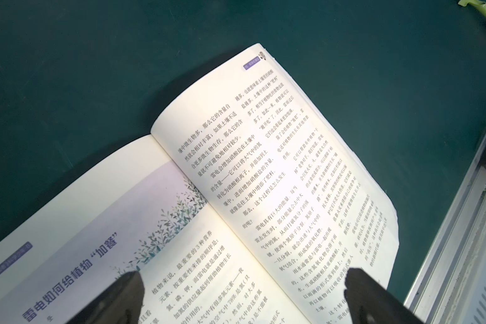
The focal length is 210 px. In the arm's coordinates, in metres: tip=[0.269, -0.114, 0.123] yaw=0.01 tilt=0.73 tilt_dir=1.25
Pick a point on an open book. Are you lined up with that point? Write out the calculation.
Open book: at (273, 161)
Going straight down, the gripper lands at: (216, 231)
Error right in the image ≈ 0.045 m
Error up in the image ≈ 0.054 m
Image right, in the arm's axes = (cos(yaw), sin(yaw)) = (cos(0.01), sin(0.01)) = (1.000, 0.010)
Image up, in the arm's axes = (-sin(yaw), cos(yaw)) = (-0.010, 1.000)
Move = error right × image right + error up × image up = 0.045 × (1.000, 0.010) + 0.054 × (-0.010, 1.000) = (0.044, 0.054) m
Goal = tip + move = (0.269, -0.114) + (0.044, 0.054) = (0.313, -0.060) m
Length of the move = √(0.044² + 0.054²) = 0.070 m
Lined up (within 0.02 m)? 0.070 ≥ 0.02, so no
